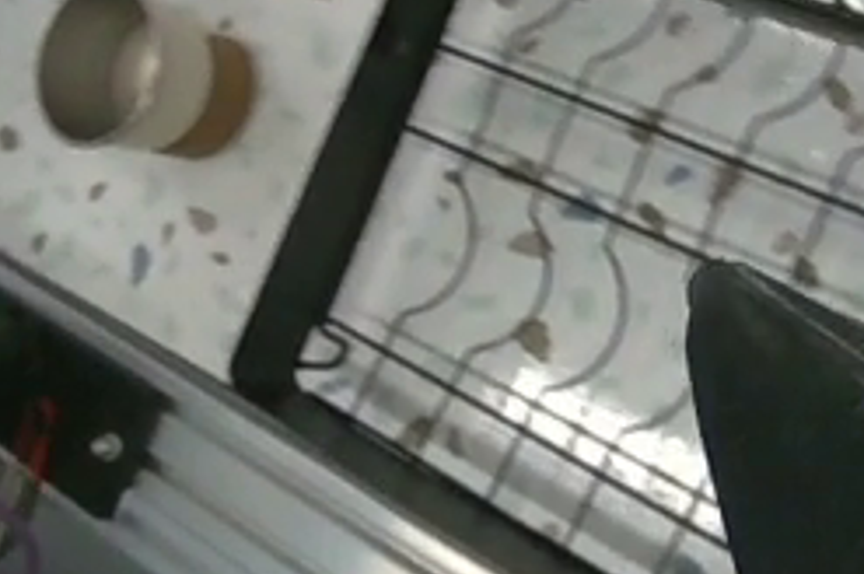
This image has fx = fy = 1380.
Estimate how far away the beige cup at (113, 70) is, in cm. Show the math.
Real size ~ 10.1 cm
Edges: (43, 38), (239, 130)
Size in pixels = sqrt((239 - 43)**2 + (130 - 38)**2) = 217 px
Depth = focal length * real size / size in pixels = 1380 * 10.1 / 217 = 64.2 cm
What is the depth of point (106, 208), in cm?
71.0
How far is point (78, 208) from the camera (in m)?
0.722
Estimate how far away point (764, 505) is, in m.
0.124
